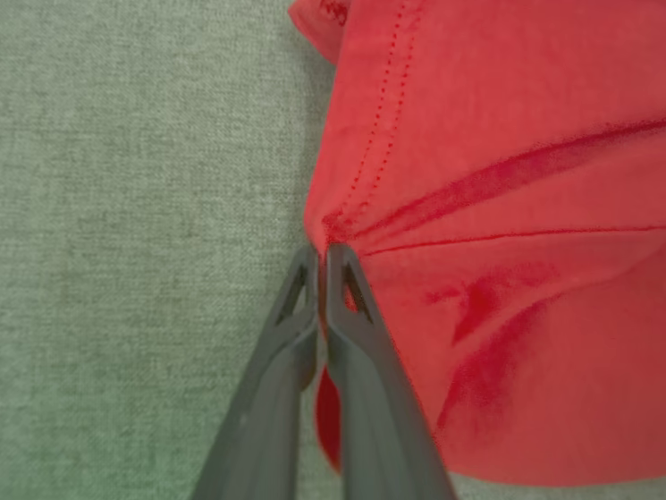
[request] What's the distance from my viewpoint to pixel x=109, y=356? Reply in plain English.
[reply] 10 centimeters.
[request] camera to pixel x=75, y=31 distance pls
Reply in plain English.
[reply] 12 centimeters from the camera.
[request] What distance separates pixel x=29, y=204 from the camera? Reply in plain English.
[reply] Looks like 10 centimeters.
